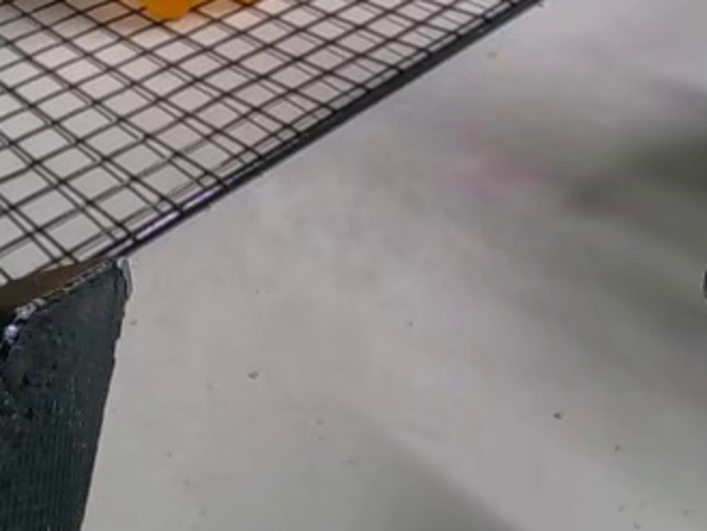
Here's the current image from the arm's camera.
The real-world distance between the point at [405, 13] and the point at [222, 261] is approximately 114 mm.
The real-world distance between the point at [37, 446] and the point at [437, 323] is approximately 99 mm.
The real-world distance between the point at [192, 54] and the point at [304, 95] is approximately 42 mm.
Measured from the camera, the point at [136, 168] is 206 mm away.
